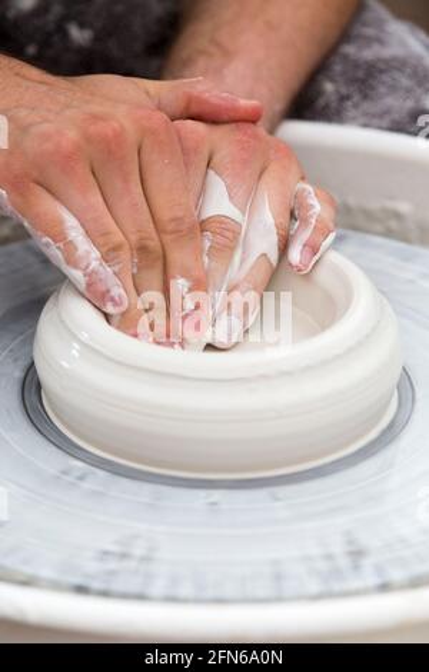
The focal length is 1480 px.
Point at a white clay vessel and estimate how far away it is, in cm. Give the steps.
Location: (229, 386)
Endpoints: (46, 398), (401, 366)
Size in pixels = sqrt((401 - 46)^2 + (398 - 366)^2) = 356 px
True size: about 20.0 cm
Distance from the camera = focal length * true size / size in pixels = 1480 * 20.0 / 356 = 83.1 cm
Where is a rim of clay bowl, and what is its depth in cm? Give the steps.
Location: (235, 362)
Endpoints: (72, 333), (378, 319)
Size in pixels = sqrt((378 - 72)^2 + (333 - 319)^2) = 306 px
True size: about 17.5 cm
Distance from the camera = focal length * true size / size in pixels = 1480 * 17.5 / 306 = 84.6 cm
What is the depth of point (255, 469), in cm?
82.9
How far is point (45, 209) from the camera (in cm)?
87.8
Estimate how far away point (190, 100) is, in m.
0.979
